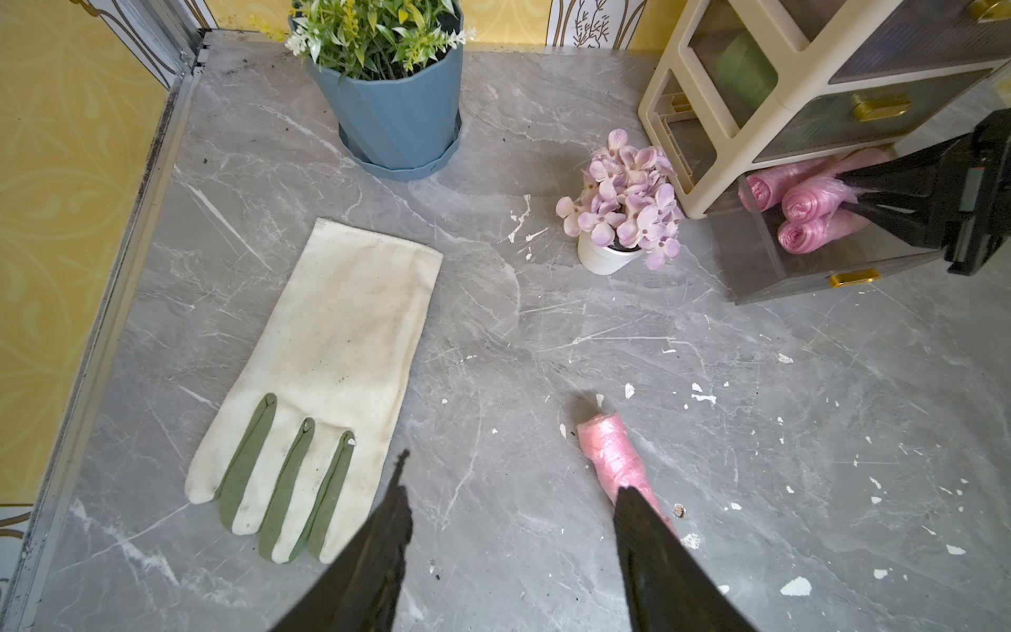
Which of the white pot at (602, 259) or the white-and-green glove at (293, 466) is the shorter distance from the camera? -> the white-and-green glove
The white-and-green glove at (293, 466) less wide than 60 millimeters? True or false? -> false
